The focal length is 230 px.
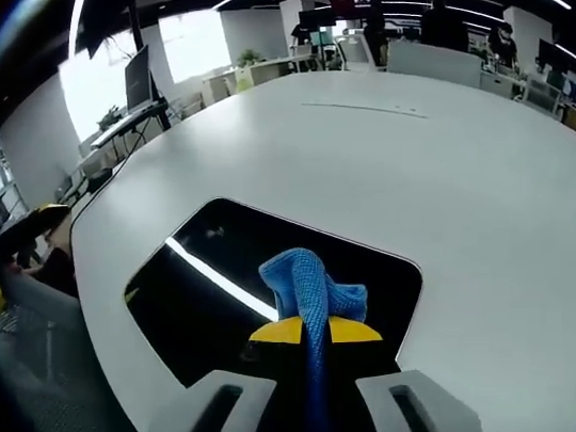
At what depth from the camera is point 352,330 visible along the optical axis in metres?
0.085

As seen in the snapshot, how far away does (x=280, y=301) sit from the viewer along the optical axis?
12.5cm

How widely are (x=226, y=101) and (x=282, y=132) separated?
0.562 meters

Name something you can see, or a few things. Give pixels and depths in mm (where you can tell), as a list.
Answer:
- cleaning cloth (310,291): 107 mm
- mirror (190,305)
- counter (398,161): 246 mm

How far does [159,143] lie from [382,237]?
659 millimetres

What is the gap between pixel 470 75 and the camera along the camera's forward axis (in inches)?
22.78

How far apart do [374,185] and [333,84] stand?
1.953 feet

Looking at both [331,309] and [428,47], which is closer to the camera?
[331,309]

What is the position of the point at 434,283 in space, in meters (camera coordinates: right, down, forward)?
(0.101, 0.047, 0.127)

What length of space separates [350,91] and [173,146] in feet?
1.624

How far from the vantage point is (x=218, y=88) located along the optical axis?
12.648 ft

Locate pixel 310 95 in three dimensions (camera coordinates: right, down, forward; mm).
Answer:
(60, -341, 570)

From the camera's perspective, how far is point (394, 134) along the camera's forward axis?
30.2 cm

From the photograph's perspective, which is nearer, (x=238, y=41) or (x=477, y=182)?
(x=477, y=182)

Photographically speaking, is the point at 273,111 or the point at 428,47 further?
the point at 428,47

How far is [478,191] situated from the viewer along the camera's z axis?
17.9 cm

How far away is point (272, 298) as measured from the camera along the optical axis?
147 millimetres

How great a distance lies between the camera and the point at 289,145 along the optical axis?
0.330 m
